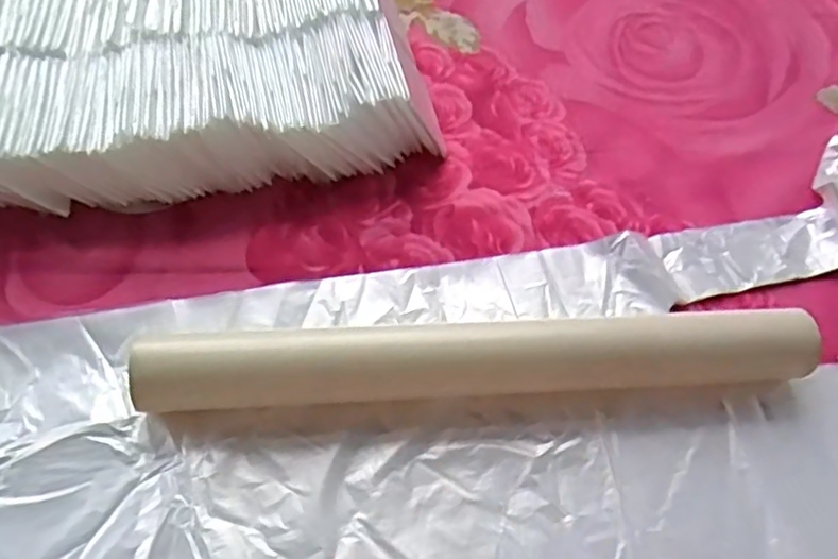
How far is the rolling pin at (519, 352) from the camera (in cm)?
35.5
